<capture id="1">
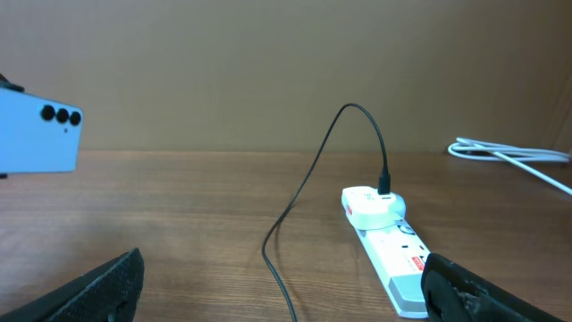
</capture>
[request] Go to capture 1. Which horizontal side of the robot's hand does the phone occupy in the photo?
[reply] Left.
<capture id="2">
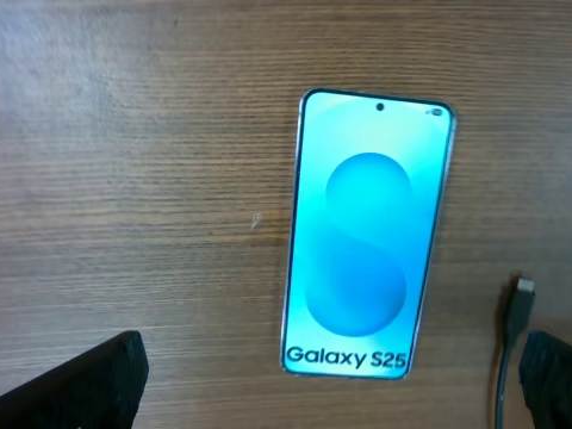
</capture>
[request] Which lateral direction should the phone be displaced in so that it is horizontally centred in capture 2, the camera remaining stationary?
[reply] Left.
